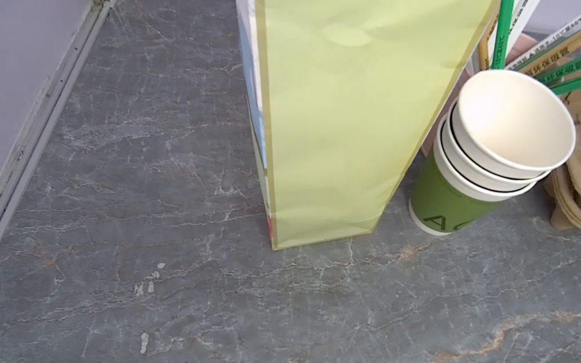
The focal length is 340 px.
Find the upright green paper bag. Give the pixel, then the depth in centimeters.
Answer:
(356, 97), 18.7 centimeters

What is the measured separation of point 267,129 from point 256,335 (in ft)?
0.654

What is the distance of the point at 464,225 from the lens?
329 millimetres

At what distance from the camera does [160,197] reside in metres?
0.375

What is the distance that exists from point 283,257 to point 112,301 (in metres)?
0.168

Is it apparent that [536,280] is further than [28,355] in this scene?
Yes

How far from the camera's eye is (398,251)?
35.2cm

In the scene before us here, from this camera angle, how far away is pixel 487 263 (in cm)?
34.8

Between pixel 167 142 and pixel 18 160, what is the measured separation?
19.7cm

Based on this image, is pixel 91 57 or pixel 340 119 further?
pixel 91 57

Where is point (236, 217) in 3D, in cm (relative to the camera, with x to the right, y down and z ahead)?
(-5.7, 3.7, 36.6)

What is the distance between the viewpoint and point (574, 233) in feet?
1.209

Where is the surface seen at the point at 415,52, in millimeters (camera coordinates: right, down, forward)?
(61, -58, 171)

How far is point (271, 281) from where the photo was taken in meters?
0.332

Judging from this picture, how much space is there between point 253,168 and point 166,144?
106mm

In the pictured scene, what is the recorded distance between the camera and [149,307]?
31.8 centimetres

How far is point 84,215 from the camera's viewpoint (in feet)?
1.189

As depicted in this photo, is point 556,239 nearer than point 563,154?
No
